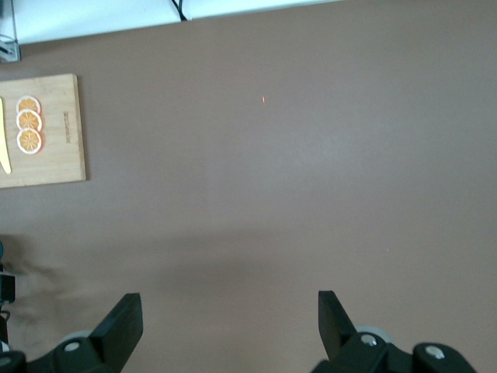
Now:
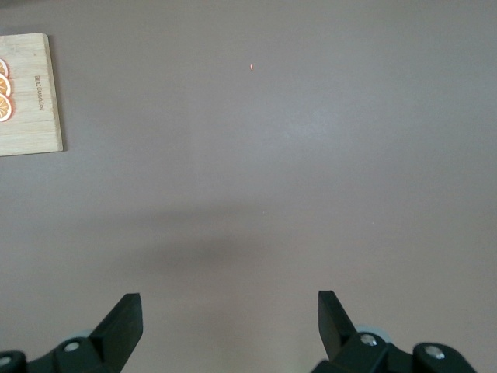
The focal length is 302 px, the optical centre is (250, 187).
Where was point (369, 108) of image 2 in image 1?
[378, 136]
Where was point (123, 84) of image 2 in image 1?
[143, 117]
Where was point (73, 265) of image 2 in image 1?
[91, 291]
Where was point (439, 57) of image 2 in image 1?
[446, 85]
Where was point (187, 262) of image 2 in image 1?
[202, 288]
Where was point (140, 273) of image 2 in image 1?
[156, 300]
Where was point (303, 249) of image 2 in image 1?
[317, 276]
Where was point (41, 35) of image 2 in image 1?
[71, 76]
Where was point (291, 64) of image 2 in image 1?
[301, 95]
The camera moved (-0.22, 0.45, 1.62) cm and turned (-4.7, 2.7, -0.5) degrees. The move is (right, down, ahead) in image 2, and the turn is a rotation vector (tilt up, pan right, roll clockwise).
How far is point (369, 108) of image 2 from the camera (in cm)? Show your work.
Same point in image 1: (378, 136)
Lens distortion: small
With the camera's turn undone = (378, 136) rotated by (4.7, -2.7, 0.5) degrees = (364, 112)
Shift in x = 364 - 369 = -5 px, too small to triangulate
Depth by eye ≈ 61.8 cm
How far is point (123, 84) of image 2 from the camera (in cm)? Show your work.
Same point in image 1: (143, 117)
Lens distortion: small
With the camera's turn undone = (143, 117) rotated by (4.7, -2.7, 0.5) degrees = (125, 88)
Shift in y = 88 - 84 = 4 px, too small to triangulate
Depth by eye ≈ 62.4 cm
